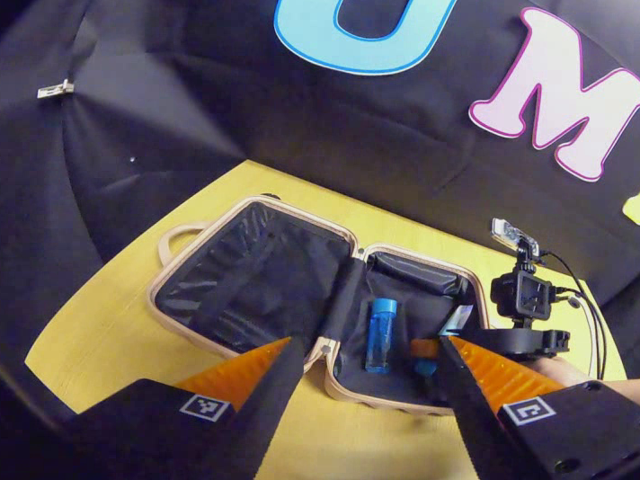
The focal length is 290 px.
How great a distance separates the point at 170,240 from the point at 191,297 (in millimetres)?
184

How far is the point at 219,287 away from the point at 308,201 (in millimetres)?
353

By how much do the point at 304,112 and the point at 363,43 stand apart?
0.668 feet

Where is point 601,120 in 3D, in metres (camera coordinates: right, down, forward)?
(0.538, -0.258, 0.306)

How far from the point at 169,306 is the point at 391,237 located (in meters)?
0.479

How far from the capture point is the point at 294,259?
1.527 feet

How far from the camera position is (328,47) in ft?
1.306

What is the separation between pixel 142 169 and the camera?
2.258ft

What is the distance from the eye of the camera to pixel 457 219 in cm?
62.0

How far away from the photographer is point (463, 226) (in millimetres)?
628

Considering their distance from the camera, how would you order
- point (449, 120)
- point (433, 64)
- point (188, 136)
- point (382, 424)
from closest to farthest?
point (382, 424), point (433, 64), point (449, 120), point (188, 136)

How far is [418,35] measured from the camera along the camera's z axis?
33.6 cm

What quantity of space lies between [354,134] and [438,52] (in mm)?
248

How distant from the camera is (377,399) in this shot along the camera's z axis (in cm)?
29.3

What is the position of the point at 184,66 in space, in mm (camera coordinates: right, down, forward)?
(-341, -432, 497)

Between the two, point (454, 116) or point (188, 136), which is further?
point (188, 136)

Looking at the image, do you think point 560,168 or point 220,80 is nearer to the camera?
point 560,168

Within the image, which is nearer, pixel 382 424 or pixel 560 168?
pixel 382 424

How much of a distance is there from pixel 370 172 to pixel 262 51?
1.223ft

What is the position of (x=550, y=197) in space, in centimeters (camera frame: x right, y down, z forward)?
(50.6, -9.8, 48.1)

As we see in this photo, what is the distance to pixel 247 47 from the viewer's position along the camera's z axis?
0.438 meters

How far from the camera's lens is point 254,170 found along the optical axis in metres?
0.726

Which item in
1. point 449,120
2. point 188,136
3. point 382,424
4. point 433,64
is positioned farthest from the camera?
point 188,136
